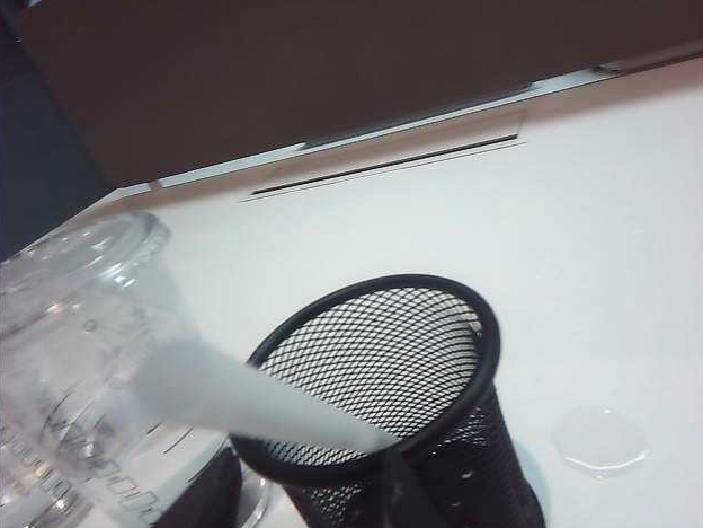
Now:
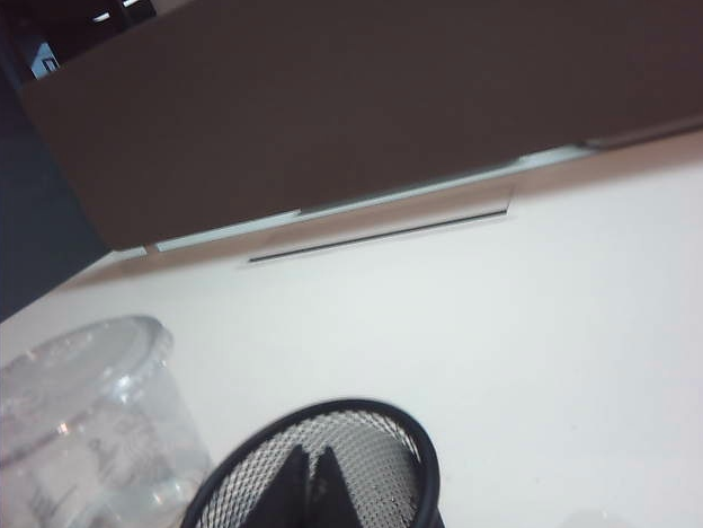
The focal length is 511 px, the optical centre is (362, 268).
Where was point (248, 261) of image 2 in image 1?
[252, 193]
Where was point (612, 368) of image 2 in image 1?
[621, 280]
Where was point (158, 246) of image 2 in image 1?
[161, 182]
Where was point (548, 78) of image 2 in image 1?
out of view
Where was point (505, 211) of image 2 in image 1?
[515, 136]
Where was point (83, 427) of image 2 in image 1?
[78, 304]
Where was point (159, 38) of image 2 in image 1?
out of view
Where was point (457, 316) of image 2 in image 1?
[464, 238]
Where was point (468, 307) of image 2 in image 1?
[474, 229]
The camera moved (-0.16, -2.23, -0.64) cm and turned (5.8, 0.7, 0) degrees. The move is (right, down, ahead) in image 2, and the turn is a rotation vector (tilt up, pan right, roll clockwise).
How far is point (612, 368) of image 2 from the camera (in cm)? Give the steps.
Match in image 1: (621, 280)
Lens distortion: small
Corrected for the turn = (621, 280) rotated by (-5.8, -0.7, 0) degrees = (615, 332)
Parallax in y = 332 - 368 = -36 px
Pixels from centre = 332 - 268 = 64 px
Depth = (focal length * move down - pixels from centre * move ahead) / parallax = (511 * (-2.23) - 64 * (-0.64)) / (-36) = (-1139.53 - (-40.96)) / (-36) = -1098.57 / (-36) = 30.5 cm
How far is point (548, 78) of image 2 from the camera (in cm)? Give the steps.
Match in image 1: out of view, so can't triangulate
Depth ~ 61.8 cm
